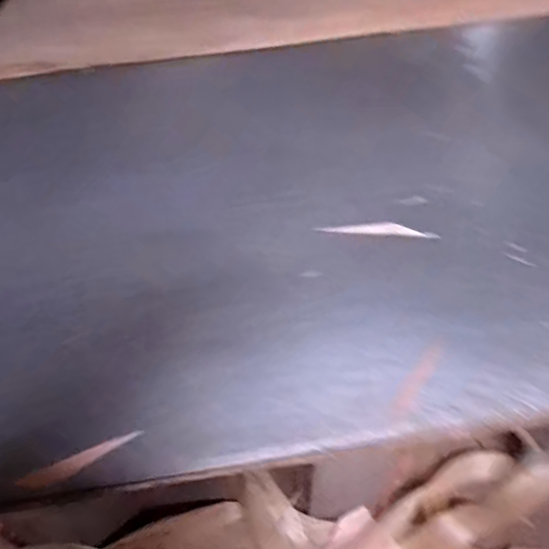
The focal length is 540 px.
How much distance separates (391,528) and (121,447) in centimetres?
89.6

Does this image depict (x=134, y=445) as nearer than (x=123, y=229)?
Yes

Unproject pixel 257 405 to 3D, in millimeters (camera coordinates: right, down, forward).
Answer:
(-24, 182, 743)

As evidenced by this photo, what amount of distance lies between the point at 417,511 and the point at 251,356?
830 millimetres

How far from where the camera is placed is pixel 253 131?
50.30 inches

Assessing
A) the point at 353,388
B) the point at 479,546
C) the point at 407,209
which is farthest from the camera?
the point at 479,546

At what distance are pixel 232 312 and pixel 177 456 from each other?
25.2cm

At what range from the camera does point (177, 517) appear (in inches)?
51.60

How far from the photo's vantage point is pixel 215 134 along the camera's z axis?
50.14 inches

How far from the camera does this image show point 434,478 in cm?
140.1

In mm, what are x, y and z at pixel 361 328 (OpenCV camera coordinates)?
(136, 86, 864)

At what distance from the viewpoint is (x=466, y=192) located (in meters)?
1.096

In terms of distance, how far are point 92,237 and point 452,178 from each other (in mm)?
720

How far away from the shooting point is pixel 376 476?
139.6 cm

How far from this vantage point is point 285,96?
1365mm

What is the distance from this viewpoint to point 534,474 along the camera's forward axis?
1.376 metres

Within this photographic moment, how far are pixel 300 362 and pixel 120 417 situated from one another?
27.0 cm

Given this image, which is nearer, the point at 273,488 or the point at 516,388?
the point at 516,388

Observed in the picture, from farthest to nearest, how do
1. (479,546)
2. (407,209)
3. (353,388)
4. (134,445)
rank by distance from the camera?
(479,546) > (407,209) > (353,388) > (134,445)

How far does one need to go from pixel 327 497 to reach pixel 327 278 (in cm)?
70.7

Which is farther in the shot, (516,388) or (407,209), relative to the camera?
(407,209)

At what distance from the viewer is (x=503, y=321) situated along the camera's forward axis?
867 millimetres

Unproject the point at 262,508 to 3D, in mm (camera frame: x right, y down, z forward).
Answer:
(-31, 599, 1356)
